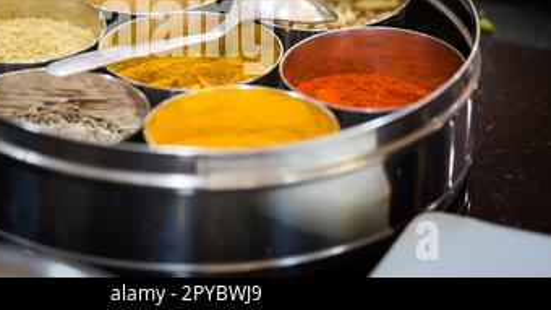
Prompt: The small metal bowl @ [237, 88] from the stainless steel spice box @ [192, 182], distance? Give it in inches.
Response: ~2.8 inches

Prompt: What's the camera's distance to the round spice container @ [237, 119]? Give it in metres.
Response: ~0.701 metres

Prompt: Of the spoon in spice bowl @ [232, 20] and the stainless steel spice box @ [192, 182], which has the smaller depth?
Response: the stainless steel spice box

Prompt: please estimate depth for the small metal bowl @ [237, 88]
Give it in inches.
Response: ~27.5 inches

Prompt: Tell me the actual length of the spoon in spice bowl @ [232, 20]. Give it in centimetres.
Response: ~10.9 centimetres

